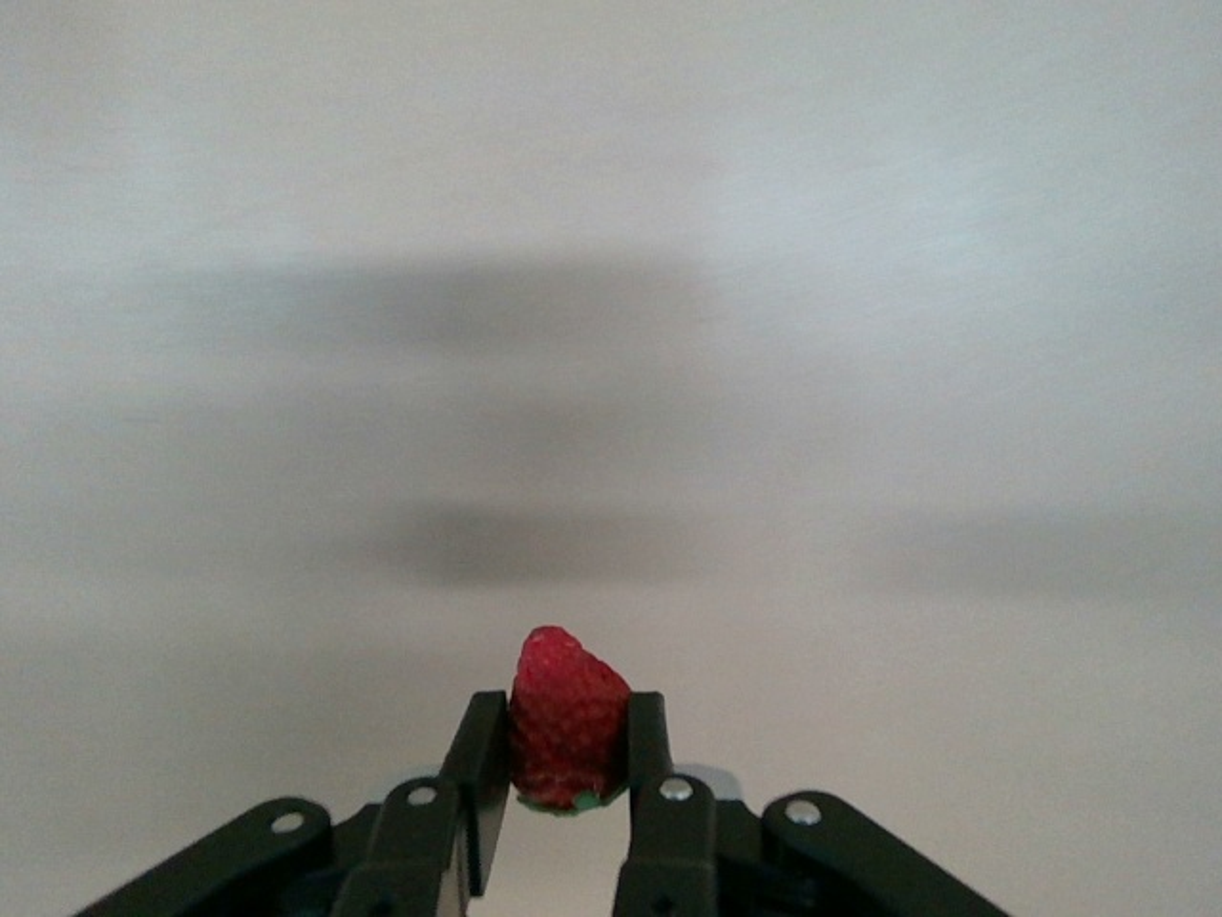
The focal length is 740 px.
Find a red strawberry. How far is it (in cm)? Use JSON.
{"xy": [569, 698], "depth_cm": 15.0}
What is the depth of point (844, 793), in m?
0.312
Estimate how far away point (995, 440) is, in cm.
26.8
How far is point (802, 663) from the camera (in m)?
0.299
